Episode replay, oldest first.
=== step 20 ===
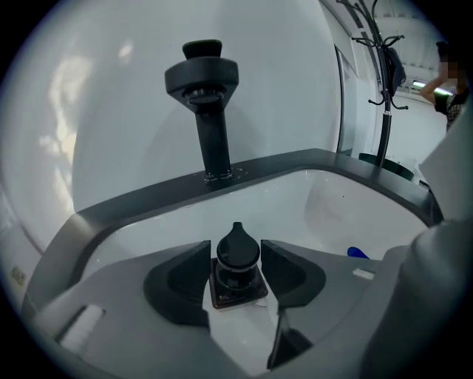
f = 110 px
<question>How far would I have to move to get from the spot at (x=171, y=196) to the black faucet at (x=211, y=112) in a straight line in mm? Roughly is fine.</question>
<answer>135 millimetres.</answer>
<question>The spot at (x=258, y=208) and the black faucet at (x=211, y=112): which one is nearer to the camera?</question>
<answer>The black faucet at (x=211, y=112).</answer>
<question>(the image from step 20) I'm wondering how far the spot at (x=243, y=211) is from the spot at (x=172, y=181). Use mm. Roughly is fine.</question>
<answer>149 millimetres.</answer>
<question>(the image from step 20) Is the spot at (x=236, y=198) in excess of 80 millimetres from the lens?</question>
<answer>Yes.</answer>
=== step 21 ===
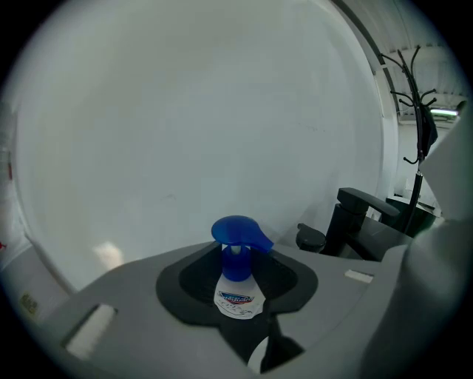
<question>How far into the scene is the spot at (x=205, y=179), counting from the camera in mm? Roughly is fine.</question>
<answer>114 millimetres.</answer>
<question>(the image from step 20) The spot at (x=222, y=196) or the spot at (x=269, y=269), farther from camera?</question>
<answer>The spot at (x=222, y=196).</answer>
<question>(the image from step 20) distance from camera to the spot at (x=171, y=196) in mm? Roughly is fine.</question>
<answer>156 millimetres.</answer>
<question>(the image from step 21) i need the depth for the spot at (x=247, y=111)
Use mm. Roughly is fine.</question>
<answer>107 millimetres.</answer>
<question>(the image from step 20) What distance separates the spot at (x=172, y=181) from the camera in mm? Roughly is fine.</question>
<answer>200 millimetres.</answer>
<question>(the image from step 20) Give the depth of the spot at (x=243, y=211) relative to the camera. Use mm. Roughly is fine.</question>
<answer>164 millimetres.</answer>
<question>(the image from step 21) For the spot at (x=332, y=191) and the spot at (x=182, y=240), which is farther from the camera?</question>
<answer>The spot at (x=332, y=191).</answer>
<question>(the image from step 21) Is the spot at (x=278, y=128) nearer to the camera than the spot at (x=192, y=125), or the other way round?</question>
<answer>The spot at (x=192, y=125).</answer>
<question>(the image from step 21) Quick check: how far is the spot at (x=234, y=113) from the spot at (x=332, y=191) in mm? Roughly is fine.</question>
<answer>234 millimetres.</answer>
